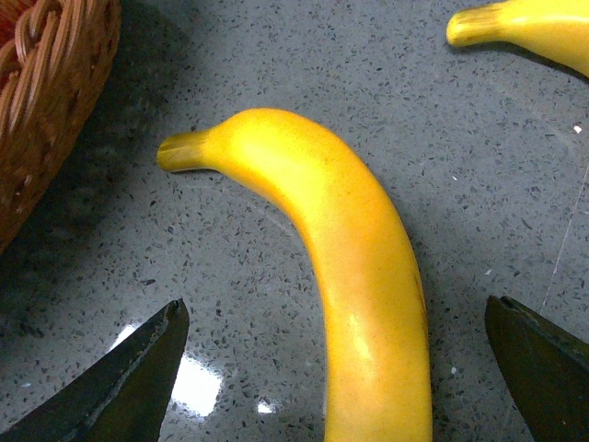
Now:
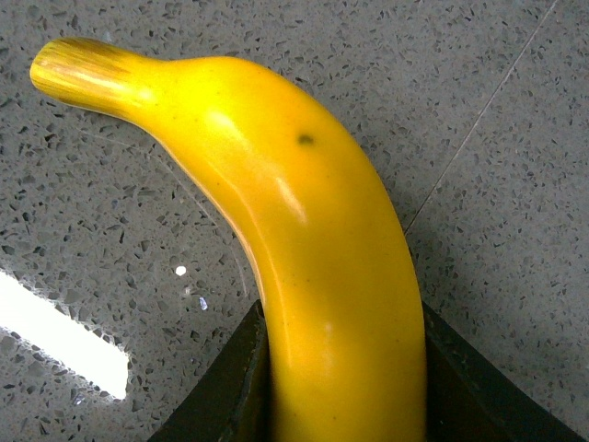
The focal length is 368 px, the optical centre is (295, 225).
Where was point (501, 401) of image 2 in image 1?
on the gripper
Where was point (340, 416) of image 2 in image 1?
out of view
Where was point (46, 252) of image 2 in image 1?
[424, 96]
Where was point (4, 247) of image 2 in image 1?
[403, 97]
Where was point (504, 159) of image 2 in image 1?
out of view
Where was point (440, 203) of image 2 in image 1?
out of view
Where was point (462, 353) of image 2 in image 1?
on the gripper
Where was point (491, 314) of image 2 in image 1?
out of view
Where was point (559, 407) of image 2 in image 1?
out of view
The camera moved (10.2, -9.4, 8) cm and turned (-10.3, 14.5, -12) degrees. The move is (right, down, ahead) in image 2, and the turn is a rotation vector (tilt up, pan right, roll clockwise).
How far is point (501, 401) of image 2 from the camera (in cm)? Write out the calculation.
In image 1: it moves with the camera, so can't triangulate
Estimated depth ≈ 6.4 cm
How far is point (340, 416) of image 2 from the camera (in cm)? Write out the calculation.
In image 1: out of view, so can't triangulate
Estimated depth ≈ 6.8 cm
